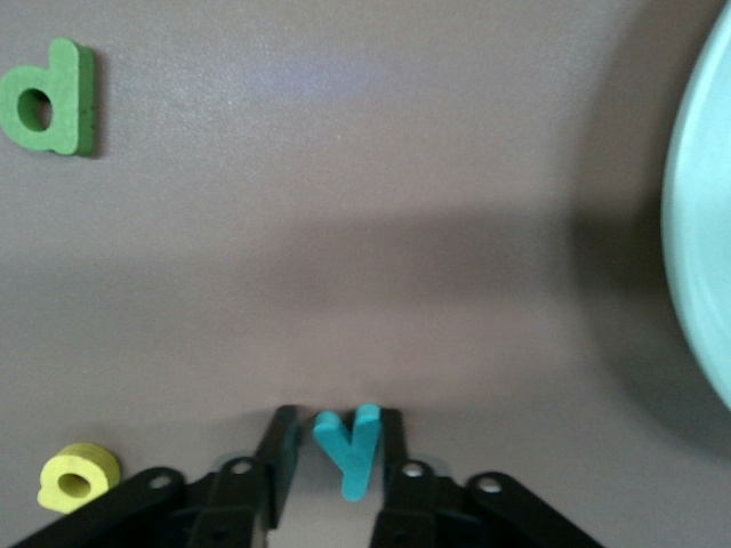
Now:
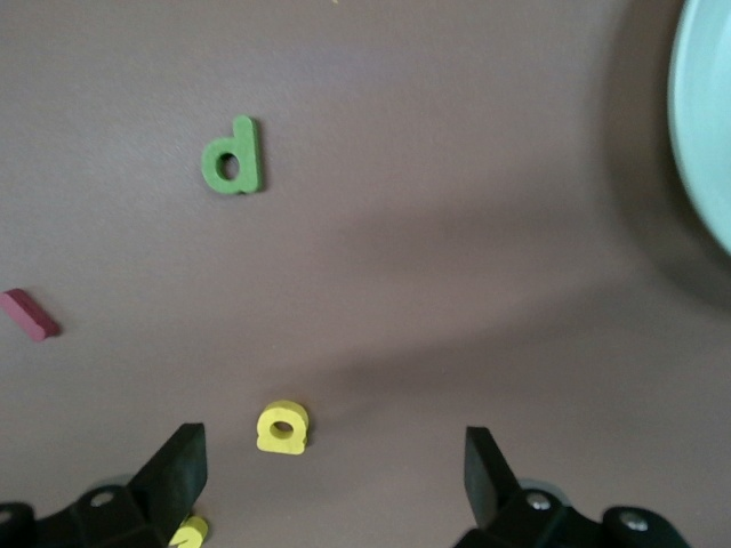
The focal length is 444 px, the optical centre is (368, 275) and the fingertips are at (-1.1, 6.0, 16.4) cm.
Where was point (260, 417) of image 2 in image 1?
[48, 463]
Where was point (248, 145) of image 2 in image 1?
[69, 85]
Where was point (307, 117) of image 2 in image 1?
[170, 64]
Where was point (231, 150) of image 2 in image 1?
[42, 86]
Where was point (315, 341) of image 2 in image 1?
[142, 376]
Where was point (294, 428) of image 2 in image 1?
[93, 485]
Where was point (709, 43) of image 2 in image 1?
out of view
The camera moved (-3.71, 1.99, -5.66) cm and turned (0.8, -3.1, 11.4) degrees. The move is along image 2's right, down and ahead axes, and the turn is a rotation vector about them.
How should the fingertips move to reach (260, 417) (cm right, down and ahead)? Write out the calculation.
Match in image 1: (48, 463)
Lens distortion: small
Corrected for the turn = (48, 463) rotated by (-0.8, 3.1, -11.4) degrees = (123, 520)
Parallax in x = 123 − 260 = -137 px
Pixels from centre = 123 − 368 = -245 px
Depth = (focal length × move right − pixels from centre × move ahead) / parallax = (444 × (-3.71) − (-245) × (-5.66)) / (-137) = (-1647.24 − 1386.7) / (-137) = -3033.94 / (-137) = 22.1 cm
Right of the camera = (x − centre x) × depth / focal length = (260 − 368) × 22.1 / 444 = -5.4 cm
Down from the camera = (y − centre y) × depth / focal length = (417 − 275) × 22.1 / 444 = 7.1 cm
From the fingertips = (right, down, depth) − fingertips = (-5.4, 7.1, 22.1) − (-1.1, 6.0, 16.4) = (-4.3, 1.1, 5.7) cm
Would closing now pinch that exact spot? no
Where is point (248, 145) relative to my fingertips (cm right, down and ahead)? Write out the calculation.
Match in image 1: (69, 85)
Lens distortion: small
Corrected for the turn = (69, 85) rotated by (-0.8, 3.1, -11.4) degrees = (75, 157)
Parallax in x = 75 − 248 = -173 px
Pixels from centre = 75 − 368 = -293 px
Depth = (focal length × move right − pixels from centre × move ahead) / parallax = (444 × (-3.71) − (-293) × (-5.66)) / (-173) = (-1647.24 − 1658.38) / (-173) = -3305.62 / (-173) = 19.1 cm
Right of the camera = (x − centre x) × depth / focal length = (248 − 368) × 19.1 / 444 = -5.2 cm
Down from the camera = (y − centre y) × depth / focal length = (145 − 275) × 19.1 / 444 = -5.6 cm
From the fingertips = (right, down, depth) − fingertips = (-5.2, -5.6, 19.1) − (-1.1, 6.0, 16.4) = (-4.1, -11.6, 2.7) cm
Would closing now pinch that exact spot? no
